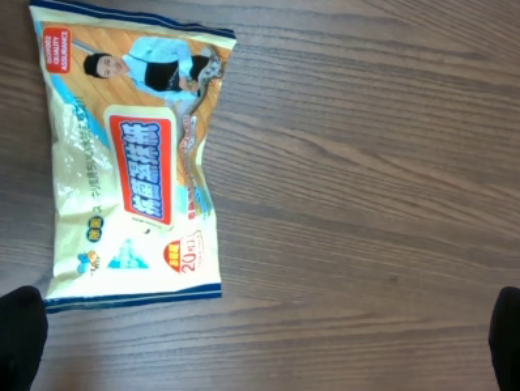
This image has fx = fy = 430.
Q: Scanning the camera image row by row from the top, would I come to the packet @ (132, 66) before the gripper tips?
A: yes
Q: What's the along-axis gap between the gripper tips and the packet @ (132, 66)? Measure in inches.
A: 8.1 in
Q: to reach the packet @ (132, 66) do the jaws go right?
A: no
